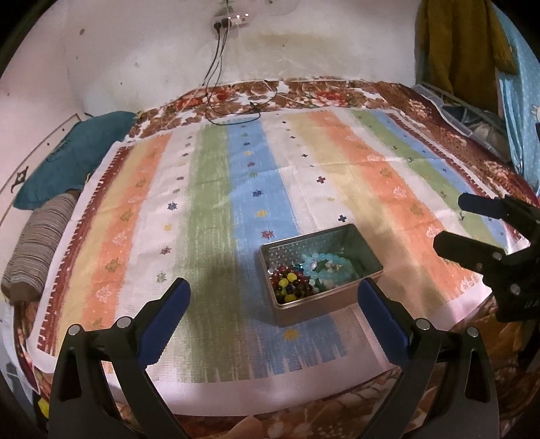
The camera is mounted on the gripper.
Operator: Between the spot at (360,213) and the spot at (401,253), what's the distance?
(A) 11 cm (B) 33 cm (C) 7 cm (D) 19 cm
Robot: (A)
Operator: How far is the spot at (339,216) from where the picture was taken?
(A) 38 cm (B) 71 cm (C) 135 cm
Robot: (A)
Operator: What depth does the camera see the spot at (401,253) at?
(A) 31 cm (B) 20 cm
Robot: (A)
Operator: Please tell me the depth of the spot at (416,257) as seen from the camera.
(A) 30 cm (B) 17 cm
Robot: (A)
